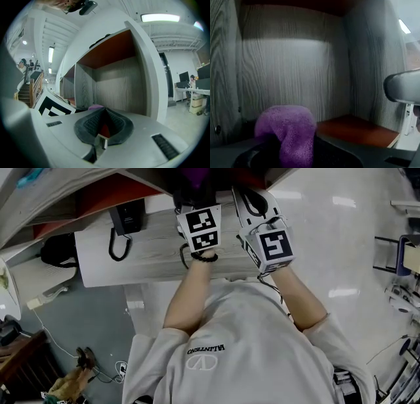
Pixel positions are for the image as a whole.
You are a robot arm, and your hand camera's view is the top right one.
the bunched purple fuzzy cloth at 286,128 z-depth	8.0 cm
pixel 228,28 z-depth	7.5 cm
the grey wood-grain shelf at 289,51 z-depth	17.1 cm
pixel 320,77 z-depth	20.3 cm
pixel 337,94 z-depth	22.6 cm
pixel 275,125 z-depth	8.1 cm
